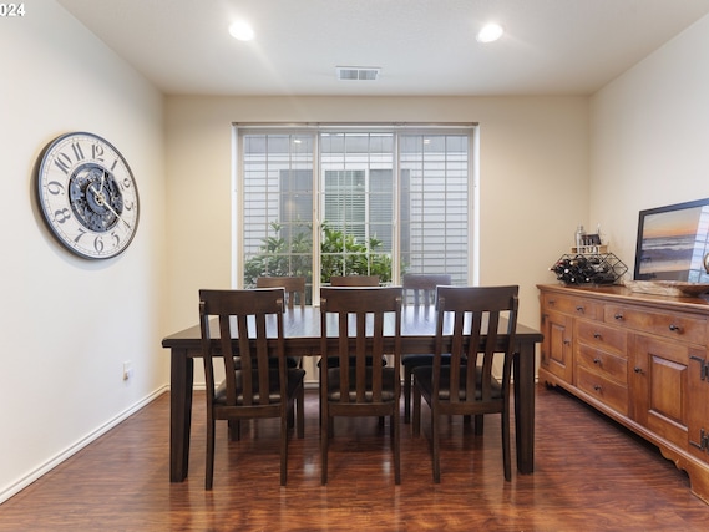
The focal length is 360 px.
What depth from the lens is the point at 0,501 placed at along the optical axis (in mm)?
1769

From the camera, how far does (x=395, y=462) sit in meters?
1.81

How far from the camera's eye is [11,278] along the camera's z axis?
1.87 meters

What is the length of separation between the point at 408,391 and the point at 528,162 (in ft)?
7.93

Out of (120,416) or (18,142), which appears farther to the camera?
(120,416)

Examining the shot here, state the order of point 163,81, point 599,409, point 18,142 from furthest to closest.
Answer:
point 163,81, point 599,409, point 18,142

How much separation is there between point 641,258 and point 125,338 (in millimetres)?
3968

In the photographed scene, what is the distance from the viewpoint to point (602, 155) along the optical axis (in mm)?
3138

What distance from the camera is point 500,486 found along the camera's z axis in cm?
178

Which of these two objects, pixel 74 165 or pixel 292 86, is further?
pixel 292 86

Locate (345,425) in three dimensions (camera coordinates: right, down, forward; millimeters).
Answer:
(-56, 1110, 2486)

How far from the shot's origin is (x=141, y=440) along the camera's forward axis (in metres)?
2.38

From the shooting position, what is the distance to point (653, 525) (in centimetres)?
151

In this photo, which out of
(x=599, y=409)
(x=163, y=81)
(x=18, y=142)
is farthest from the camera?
(x=163, y=81)

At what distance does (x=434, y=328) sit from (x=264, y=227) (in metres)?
2.16

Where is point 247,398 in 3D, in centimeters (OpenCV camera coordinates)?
(-53, 66, 180)

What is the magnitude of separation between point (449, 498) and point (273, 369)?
113 cm

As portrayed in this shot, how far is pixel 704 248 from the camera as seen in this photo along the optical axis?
84.9 inches

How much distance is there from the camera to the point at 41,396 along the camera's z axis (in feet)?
6.67

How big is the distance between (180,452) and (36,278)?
4.02 feet

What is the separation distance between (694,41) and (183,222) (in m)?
4.08

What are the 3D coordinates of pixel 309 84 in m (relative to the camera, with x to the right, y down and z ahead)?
(-0.38, -1.58, 3.11)
